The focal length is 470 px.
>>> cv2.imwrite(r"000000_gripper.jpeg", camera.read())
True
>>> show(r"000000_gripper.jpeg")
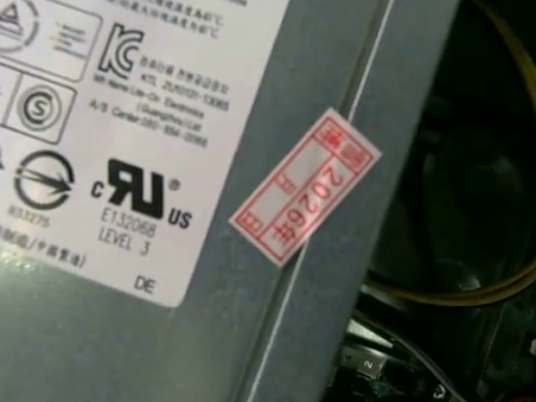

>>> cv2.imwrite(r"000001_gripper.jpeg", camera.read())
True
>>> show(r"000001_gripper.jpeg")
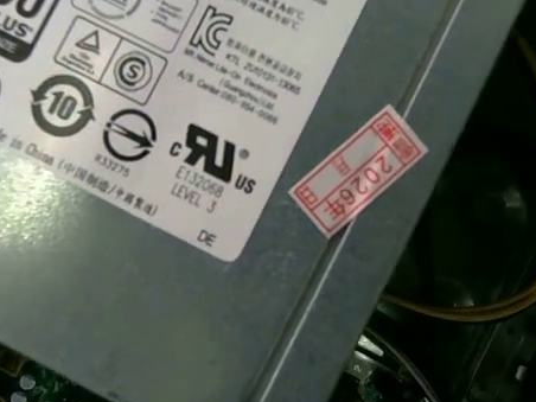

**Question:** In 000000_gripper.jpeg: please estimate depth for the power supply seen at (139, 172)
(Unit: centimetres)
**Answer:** 5 cm or so.

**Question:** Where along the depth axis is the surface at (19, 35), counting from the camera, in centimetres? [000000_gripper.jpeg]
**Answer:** I'd say 4 cm.

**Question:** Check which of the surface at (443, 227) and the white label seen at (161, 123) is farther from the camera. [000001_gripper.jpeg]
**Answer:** the surface at (443, 227)

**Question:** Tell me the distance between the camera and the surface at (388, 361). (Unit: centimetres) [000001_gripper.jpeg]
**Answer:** That's 20 cm.

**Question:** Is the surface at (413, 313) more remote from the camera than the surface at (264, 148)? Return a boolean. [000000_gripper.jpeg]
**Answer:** true

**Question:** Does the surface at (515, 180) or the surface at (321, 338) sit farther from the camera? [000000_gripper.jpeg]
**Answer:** The surface at (515, 180) is the more distant one.

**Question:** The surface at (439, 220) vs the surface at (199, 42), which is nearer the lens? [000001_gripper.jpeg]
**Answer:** The surface at (199, 42), by the look of it.

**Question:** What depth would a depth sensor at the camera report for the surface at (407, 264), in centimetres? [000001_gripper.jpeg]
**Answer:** The camera is 21 cm from the surface at (407, 264).

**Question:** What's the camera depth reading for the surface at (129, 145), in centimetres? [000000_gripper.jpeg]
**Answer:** 5 cm or so.

